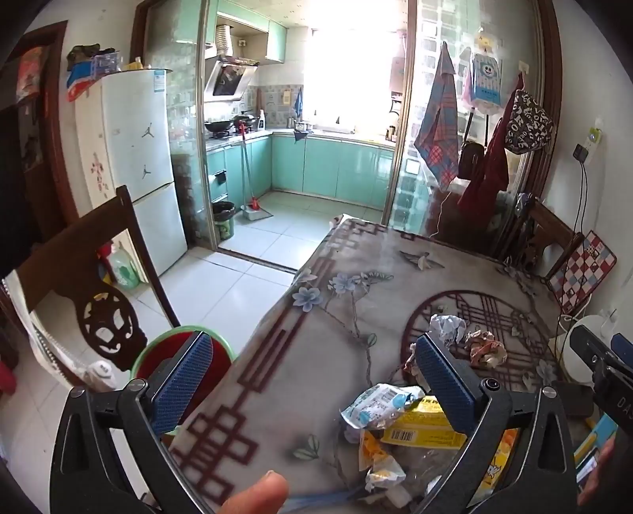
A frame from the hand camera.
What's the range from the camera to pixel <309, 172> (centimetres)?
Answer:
267.7 cm
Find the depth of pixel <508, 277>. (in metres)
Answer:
0.456 m
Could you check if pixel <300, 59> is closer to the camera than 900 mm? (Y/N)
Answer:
N
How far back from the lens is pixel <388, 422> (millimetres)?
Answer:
225 mm
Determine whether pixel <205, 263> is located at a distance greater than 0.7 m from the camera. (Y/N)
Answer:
Y
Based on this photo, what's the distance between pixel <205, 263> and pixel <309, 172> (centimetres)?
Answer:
162.7 cm
